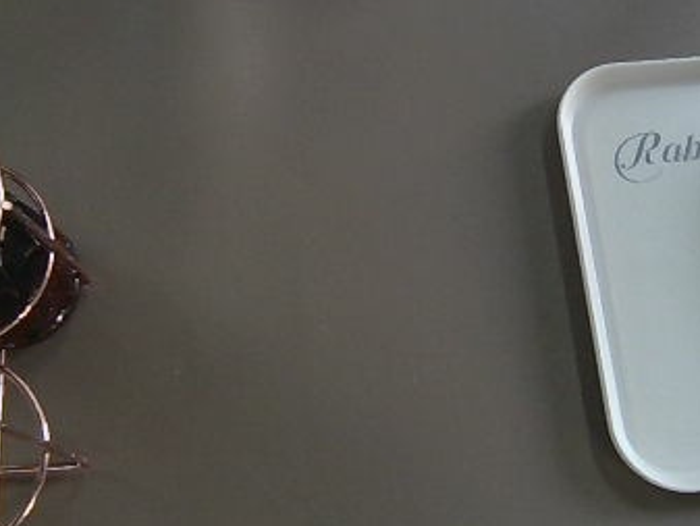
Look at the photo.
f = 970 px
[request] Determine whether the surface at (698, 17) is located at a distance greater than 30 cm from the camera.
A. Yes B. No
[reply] A
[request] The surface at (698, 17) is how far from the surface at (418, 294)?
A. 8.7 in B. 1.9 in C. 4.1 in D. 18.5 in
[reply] A
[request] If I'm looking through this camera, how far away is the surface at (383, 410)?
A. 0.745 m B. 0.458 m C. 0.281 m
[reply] B
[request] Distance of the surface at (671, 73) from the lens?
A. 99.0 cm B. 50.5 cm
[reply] B
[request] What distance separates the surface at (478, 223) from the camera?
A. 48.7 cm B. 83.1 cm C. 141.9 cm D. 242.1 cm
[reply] A
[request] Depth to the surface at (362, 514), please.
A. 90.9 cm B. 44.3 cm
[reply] B
